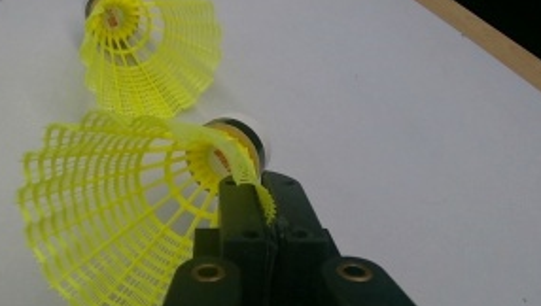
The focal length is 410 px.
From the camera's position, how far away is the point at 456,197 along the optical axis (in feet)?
0.72

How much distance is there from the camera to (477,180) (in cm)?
23.2

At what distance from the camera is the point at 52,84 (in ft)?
0.62

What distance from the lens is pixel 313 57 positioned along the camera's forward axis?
265 millimetres

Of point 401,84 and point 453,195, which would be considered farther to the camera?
point 401,84

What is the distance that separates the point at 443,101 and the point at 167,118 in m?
0.18

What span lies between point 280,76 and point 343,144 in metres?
0.06

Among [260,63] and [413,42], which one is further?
[413,42]

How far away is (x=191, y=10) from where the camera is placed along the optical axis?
0.18 m

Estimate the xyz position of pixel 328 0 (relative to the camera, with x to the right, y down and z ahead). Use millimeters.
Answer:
(42, -113, 321)

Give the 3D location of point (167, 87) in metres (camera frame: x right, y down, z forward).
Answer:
(-0.051, -0.032, 0.201)

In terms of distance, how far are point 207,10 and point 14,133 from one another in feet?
0.32

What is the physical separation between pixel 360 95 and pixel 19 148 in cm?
18.4

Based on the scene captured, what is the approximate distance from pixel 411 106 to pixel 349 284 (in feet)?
0.69

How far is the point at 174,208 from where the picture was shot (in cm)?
15.8

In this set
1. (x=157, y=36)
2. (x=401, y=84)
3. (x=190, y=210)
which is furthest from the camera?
(x=401, y=84)

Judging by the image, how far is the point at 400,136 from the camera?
23.8cm

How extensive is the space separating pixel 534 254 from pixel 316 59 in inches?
6.08

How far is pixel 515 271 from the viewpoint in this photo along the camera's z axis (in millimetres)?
197

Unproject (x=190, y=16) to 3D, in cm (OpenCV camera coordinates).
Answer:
(-3.7, -6.2, 18.6)

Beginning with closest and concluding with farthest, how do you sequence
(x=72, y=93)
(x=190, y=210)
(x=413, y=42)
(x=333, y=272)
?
(x=333, y=272) < (x=190, y=210) < (x=72, y=93) < (x=413, y=42)

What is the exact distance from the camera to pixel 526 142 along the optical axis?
0.27 m

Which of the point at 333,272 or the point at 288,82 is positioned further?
the point at 288,82
